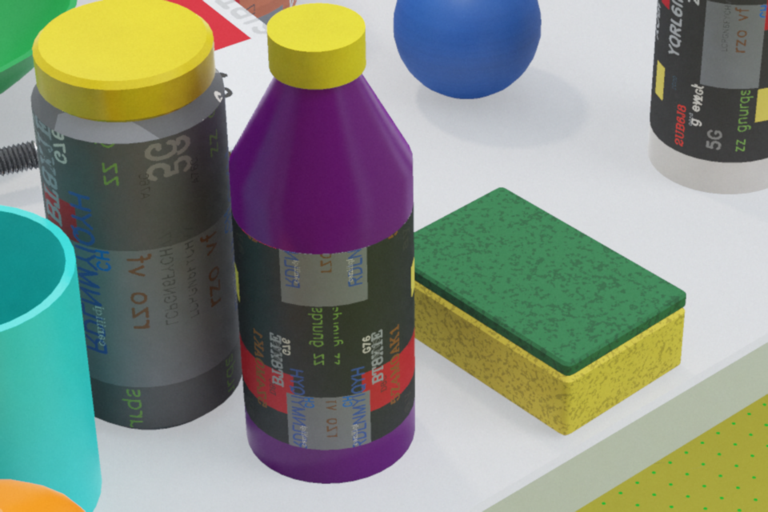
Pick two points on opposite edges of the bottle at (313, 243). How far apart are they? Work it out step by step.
Physical size ≈ 5.7 cm
Endpoints: (234, 244), (414, 242)
Apparent size = √((414 - 234)² + (244 - 242)²) = 180 px
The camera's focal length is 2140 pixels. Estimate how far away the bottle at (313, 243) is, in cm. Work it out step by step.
Depth = focal length × physical size / apparent size = 2140 × 5.7 / 180 = 67.8 cm
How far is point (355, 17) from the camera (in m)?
0.653
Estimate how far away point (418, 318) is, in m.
0.771
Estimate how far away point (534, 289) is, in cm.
74.9
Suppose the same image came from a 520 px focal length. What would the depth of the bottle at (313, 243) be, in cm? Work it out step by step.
Depth = focal length × physical size / apparent size = 520 × 5.7 / 180 = 16.5 cm
